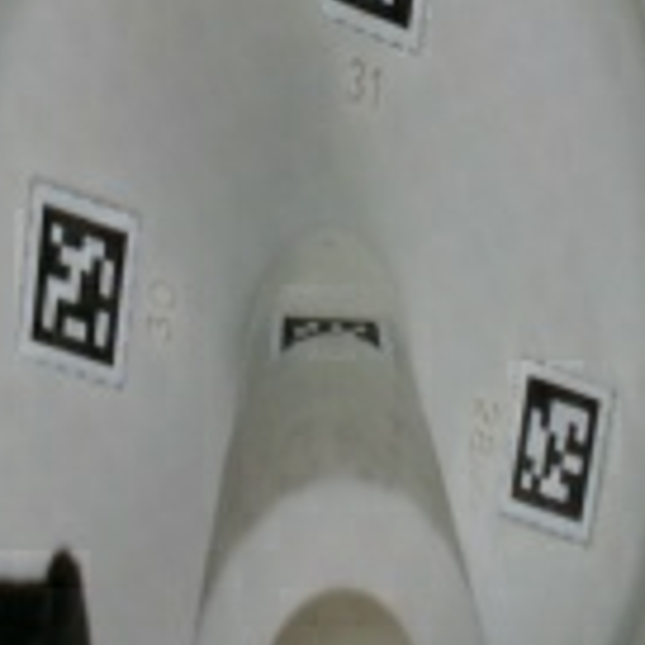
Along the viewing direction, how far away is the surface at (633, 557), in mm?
203 millimeters from the camera.
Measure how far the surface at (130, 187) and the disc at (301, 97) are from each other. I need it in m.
About 0.043 meters apart.
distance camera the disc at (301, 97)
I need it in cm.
Looks like 18.3 centimeters.
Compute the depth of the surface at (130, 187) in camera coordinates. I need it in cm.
18.5 centimeters from the camera.
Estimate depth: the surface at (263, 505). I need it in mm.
That's 104 millimeters.
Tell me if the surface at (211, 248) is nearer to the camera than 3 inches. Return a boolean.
False
